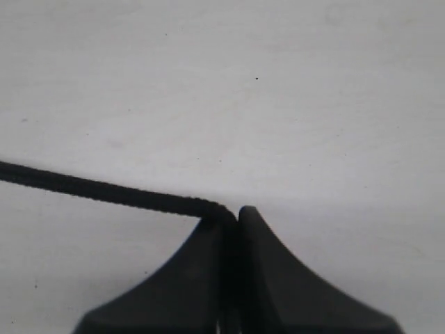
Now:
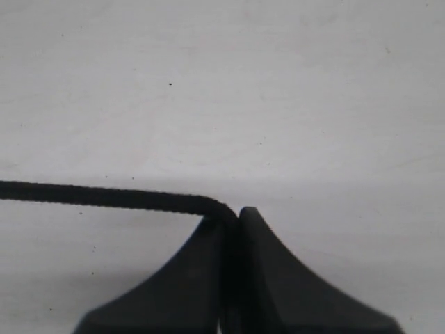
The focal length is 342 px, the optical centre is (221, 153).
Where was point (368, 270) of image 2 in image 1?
[421, 251]
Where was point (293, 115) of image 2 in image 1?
[348, 103]
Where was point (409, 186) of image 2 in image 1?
out of view
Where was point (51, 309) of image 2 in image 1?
[128, 270]
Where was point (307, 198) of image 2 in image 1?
[362, 181]
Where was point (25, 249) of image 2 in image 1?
[108, 215]
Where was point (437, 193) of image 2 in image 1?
out of view
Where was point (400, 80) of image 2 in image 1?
out of view
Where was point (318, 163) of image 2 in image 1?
[372, 148]
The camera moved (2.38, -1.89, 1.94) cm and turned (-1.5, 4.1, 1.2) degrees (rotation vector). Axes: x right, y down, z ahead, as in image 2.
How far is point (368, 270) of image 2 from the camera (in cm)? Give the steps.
In image 1: (421, 251)
Lens distortion: small
Without the rotation = (421, 251) rotated by (1.5, -4.1, -1.2) degrees = (390, 234)
Disparity in y = 234 − 270 = -36 px
Pixels from centre = 234 − 153 = 81 px
Depth = (focal length × move down − pixels from centre × move ahead) / disparity = (342 × (-1.89) − 81 × 1.94) / (-36) = (-646.38 − 157.14) / (-36) = -803.52 / (-36) = 22.3 cm
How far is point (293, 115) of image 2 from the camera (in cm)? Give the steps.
In image 1: (348, 103)
Lens distortion: small
Without the rotation = (348, 103) rotated by (1.5, -4.1, -1.2) degrees = (320, 93)
Disparity in x = 320 − 293 = 27 px
Pixels from centre = 320 − 221 = 99 px
Depth = (focal length × move right − pixels from centre × move ahead) / disparity = (342 × 2.38 − 99 × 1.94) / 27 = (813.96 − 192.06) / 27 = 621.9 / 27 = 23.0 cm
